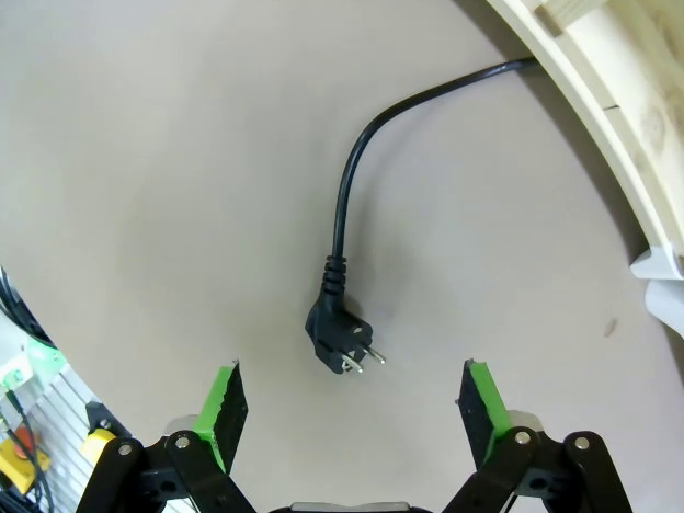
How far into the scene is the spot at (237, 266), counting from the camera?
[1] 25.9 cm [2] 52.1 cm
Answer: 1
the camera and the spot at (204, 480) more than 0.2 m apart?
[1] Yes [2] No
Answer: 2
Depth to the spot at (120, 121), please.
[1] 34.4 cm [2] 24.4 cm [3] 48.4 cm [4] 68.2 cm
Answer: 2
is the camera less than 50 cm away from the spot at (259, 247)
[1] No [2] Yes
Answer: 2
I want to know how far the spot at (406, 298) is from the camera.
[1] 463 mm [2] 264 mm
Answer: 2
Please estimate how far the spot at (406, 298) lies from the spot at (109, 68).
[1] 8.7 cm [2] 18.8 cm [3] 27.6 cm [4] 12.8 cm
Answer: 3
